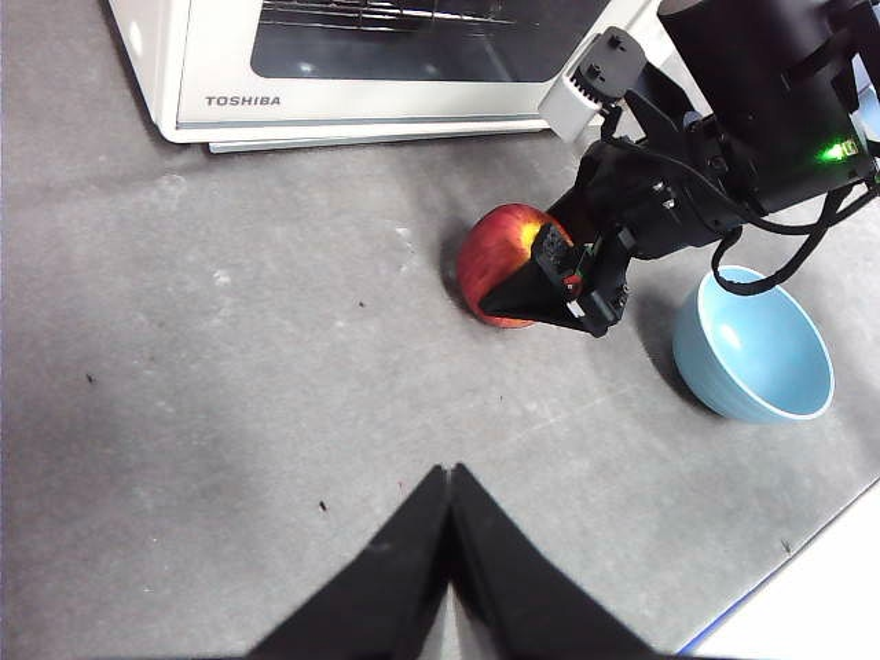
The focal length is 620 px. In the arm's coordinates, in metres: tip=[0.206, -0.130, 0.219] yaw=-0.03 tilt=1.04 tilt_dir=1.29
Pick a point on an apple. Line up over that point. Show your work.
Apple: pixel (497, 248)
Spot straight below the gripper: (281, 653)
Offset right in the image ≈ 0.085 m
Offset up in the image ≈ 0.212 m
Image right, in the arm's axes = (cos(yaw), sin(yaw)) = (cos(-0.03), sin(-0.03)) = (1.000, -0.030)
Image up, in the arm's axes = (-sin(yaw), cos(yaw)) = (0.030, 1.000)
Move = offset right * image right + offset up * image up = 0.085 * (1.000, -0.030) + 0.212 * (0.030, 1.000) = (0.091, 0.209) m
Goal = tip + move = (0.206, -0.130) + (0.091, 0.209) = (0.297, 0.079) m
Distance to move = sqrt(0.091^2 + 0.209^2) = 0.228 m
Lined up to begin with (within 0.02 m)? 0.228 >= 0.02, so no
